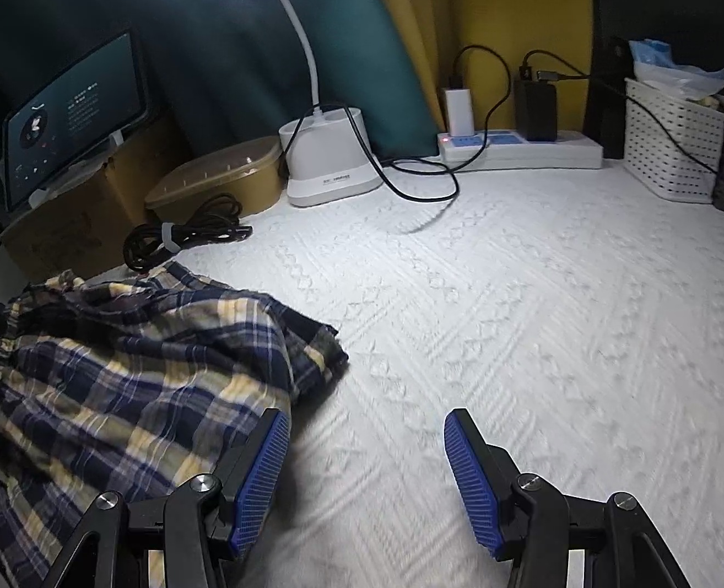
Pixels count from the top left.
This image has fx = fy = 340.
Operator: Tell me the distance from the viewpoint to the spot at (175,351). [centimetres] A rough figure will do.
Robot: 16 centimetres
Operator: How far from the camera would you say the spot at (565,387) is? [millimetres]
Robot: 145 millimetres
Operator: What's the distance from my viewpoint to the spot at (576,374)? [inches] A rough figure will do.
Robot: 6 inches
